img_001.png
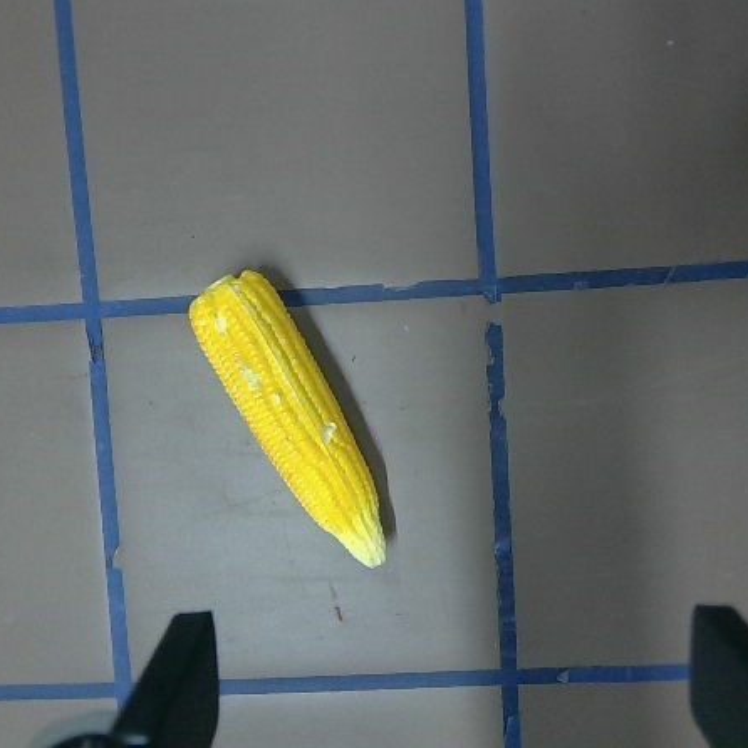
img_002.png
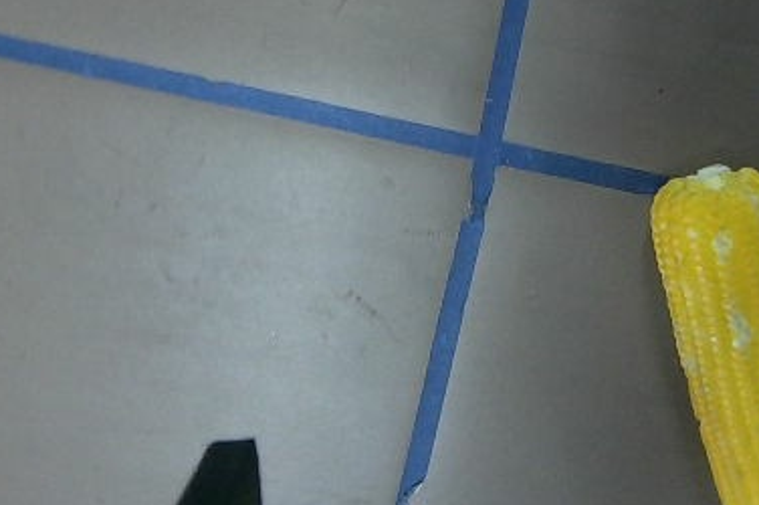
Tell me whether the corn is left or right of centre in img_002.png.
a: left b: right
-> b
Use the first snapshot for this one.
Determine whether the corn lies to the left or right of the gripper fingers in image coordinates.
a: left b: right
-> a
